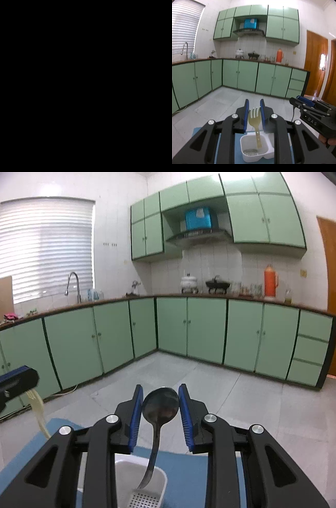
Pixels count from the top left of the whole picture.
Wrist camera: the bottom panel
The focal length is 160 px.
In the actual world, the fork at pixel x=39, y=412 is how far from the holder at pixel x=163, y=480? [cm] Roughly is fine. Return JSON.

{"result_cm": 15}

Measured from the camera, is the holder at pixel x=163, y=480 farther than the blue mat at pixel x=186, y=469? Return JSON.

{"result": false}

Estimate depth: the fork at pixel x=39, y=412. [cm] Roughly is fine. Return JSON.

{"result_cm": 10}

